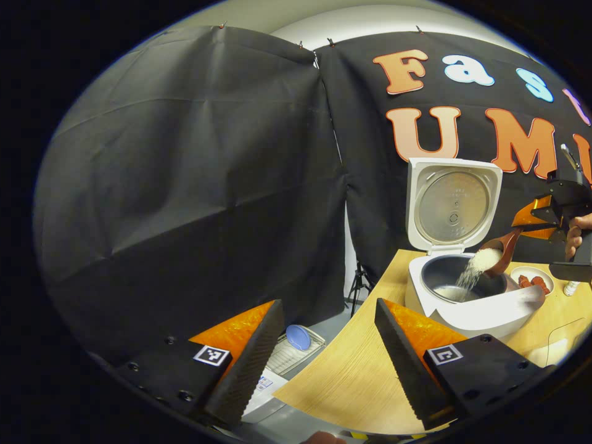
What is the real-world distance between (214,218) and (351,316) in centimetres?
129.5

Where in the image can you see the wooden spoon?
(496, 253)

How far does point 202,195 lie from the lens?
47.2 centimetres

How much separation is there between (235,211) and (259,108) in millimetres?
416

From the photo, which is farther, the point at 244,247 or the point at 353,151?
the point at 353,151

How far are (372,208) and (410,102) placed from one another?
2.128 ft

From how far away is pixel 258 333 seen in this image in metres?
0.096

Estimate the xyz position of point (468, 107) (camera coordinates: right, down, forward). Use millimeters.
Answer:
(647, -534, 420)

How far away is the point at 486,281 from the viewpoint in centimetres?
27.8

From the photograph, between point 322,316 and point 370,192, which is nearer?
point 370,192

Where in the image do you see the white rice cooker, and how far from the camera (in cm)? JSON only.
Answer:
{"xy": [475, 311], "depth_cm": 16.3}

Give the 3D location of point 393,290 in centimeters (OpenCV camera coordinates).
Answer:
(29.7, 24.5, 52.8)

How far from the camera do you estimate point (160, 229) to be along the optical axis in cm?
39.3

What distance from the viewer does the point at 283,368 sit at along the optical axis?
882 millimetres

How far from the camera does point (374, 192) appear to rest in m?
0.936

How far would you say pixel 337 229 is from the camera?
1009 millimetres

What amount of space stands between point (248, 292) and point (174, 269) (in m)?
0.272

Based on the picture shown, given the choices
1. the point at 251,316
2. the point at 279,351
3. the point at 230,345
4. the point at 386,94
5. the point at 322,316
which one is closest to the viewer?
the point at 230,345

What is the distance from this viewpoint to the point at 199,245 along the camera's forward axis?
0.474 metres
